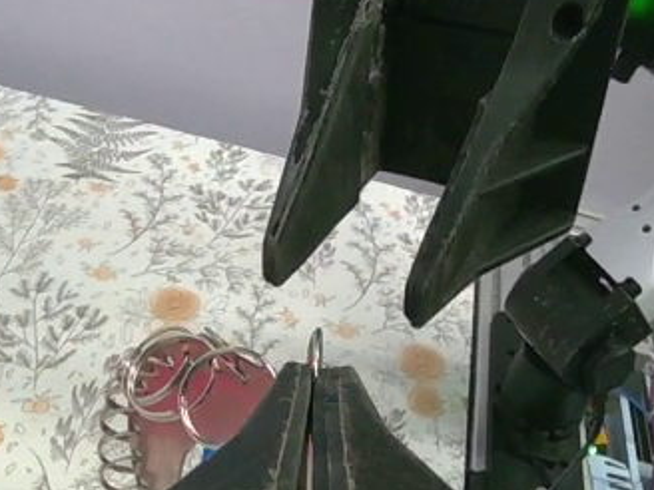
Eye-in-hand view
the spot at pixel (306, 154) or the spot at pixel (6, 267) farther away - the spot at pixel (6, 267)
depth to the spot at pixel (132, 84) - 33.2 inches
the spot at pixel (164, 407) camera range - 21.3 inches
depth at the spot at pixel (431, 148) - 9.6 inches
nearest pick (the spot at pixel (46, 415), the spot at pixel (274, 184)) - the spot at pixel (46, 415)
